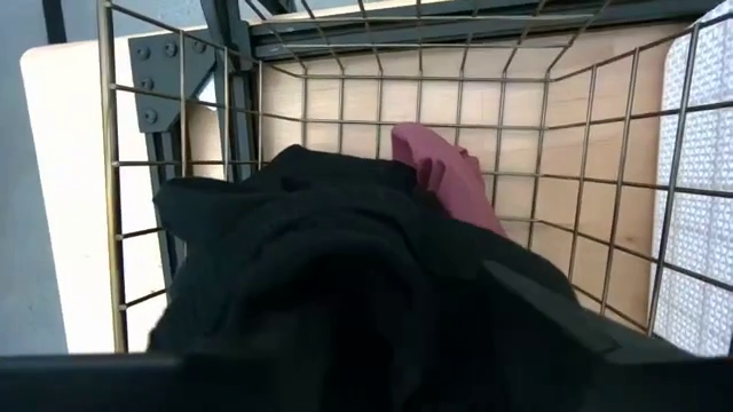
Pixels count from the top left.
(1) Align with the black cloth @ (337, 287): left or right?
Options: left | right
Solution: left
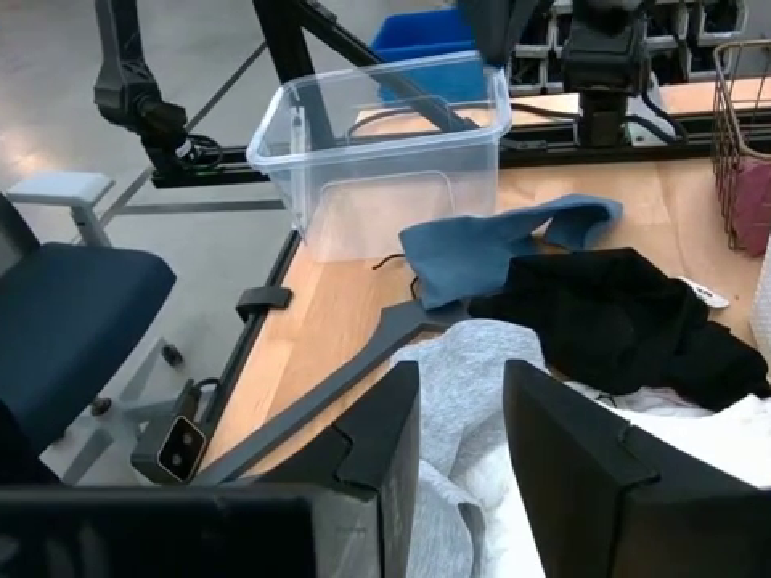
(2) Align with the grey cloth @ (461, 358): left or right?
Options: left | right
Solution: right
